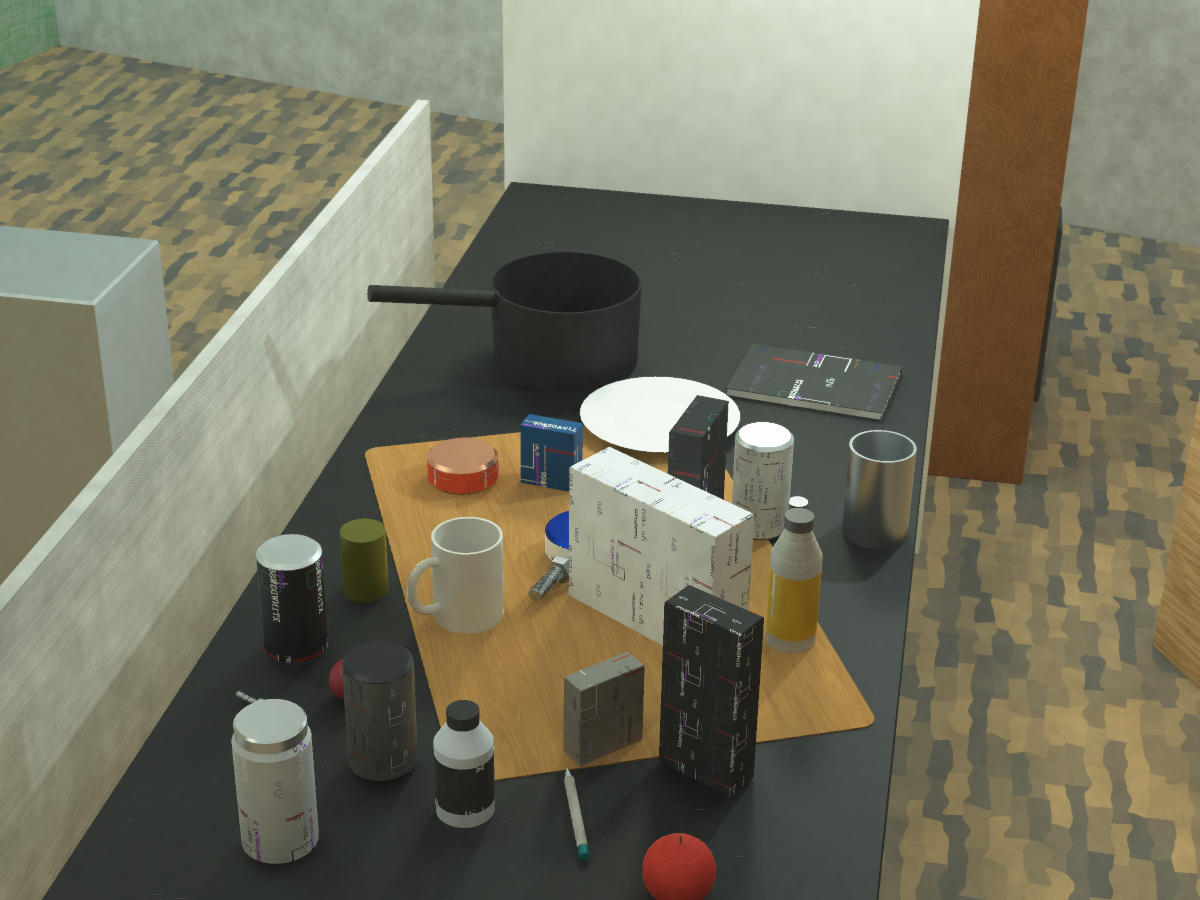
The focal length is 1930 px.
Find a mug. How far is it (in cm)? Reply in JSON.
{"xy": [878, 489], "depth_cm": 216.0}
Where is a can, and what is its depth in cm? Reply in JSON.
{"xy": [462, 466], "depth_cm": 227.6}
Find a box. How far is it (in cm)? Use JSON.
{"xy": [603, 708], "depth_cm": 182.9}
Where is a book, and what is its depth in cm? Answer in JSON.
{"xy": [815, 381], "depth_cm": 253.5}
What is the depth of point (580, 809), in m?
1.79
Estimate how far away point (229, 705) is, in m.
1.92
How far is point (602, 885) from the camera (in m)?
1.70
